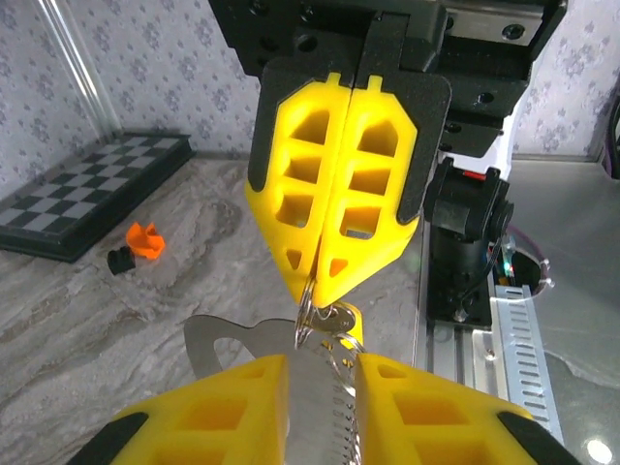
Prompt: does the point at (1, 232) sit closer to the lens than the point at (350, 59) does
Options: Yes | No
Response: No

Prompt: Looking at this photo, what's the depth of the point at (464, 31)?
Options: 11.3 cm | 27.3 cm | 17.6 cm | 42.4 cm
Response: 11.3 cm

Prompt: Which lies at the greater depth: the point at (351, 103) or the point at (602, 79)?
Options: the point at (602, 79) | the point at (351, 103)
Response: the point at (602, 79)

